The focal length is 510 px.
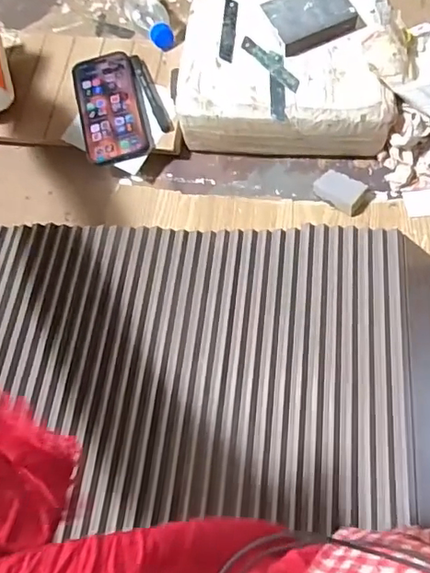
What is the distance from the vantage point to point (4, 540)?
21.0 centimetres

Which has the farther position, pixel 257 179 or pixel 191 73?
pixel 257 179

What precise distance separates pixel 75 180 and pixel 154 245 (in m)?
0.221

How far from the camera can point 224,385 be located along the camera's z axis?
487mm

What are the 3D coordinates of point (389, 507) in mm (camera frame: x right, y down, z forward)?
(145, 182, 437)

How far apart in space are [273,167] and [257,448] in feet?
1.213

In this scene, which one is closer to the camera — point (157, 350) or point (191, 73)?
point (157, 350)

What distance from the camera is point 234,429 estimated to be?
472mm

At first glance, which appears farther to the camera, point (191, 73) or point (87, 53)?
point (87, 53)

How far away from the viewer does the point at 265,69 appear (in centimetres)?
59.3

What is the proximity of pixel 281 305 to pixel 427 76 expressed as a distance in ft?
1.037

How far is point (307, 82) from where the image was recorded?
58.5cm

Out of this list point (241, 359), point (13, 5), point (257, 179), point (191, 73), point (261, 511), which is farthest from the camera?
point (13, 5)

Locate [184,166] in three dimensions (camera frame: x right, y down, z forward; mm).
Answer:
(-41, -163, 686)

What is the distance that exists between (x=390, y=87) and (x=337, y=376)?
345 millimetres

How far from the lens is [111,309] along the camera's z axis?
0.526 m

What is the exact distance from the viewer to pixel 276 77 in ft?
1.931

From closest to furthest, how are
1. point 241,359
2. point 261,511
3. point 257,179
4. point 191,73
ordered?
point 261,511, point 241,359, point 191,73, point 257,179

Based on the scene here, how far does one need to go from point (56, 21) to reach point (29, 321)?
51.8 centimetres

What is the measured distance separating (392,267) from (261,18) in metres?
0.357

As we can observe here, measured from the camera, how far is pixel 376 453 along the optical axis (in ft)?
1.488

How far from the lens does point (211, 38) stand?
616mm

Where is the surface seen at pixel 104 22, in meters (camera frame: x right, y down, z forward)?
(-0.172, -0.411, 0.777)
